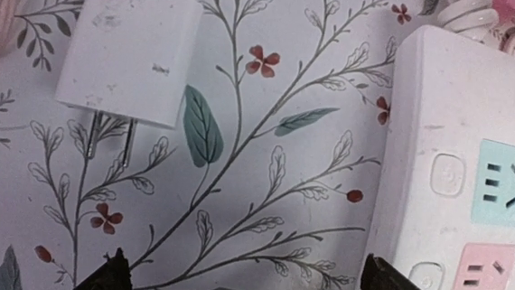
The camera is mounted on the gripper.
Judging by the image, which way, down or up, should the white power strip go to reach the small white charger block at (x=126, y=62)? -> up
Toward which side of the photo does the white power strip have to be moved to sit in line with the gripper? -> left
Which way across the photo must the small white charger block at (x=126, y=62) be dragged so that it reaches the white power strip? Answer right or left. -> right
